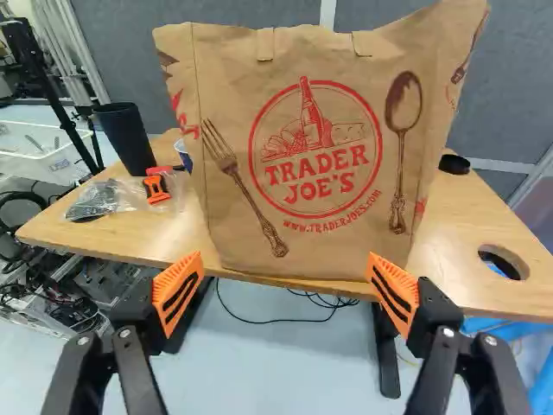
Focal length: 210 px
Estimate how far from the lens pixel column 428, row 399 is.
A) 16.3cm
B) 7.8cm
B
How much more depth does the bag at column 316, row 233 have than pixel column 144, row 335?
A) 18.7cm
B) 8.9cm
A
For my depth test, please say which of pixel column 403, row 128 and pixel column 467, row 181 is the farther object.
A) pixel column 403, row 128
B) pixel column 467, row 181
B
